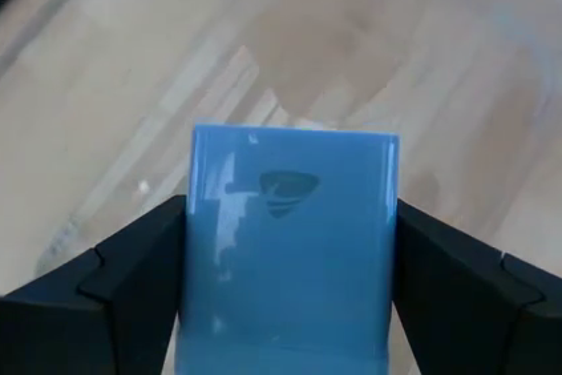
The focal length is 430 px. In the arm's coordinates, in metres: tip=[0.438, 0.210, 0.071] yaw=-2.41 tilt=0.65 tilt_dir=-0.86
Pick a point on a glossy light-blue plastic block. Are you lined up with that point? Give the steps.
Glossy light-blue plastic block: at (291, 244)
Spot straight below the gripper: (281, 215)
Gap right in the image ≈ 0.000 m
Gap up in the image ≈ -0.009 m
Image right, in the arm's axes = (cos(yaw), sin(yaw)) = (cos(-2.41), sin(-2.41)) = (-0.744, -0.668)
Image up, in the arm's axes = (-sin(yaw), cos(yaw)) = (0.668, -0.744)
Move = gap right * image right + gap up * image up = 0.000 * (-0.744, -0.668) + (-0.009) * (0.668, -0.744) = (-0.006, 0.007) m
New position = tip + move = (0.438, 0.210) + (-0.006, 0.007) = (0.432, 0.217) m
Distance to move = sqrt((-0.006)^2 + 0.007^2) = 0.009 m
Lined up (within 0.02 m)? 0.009 < 0.02, so yes
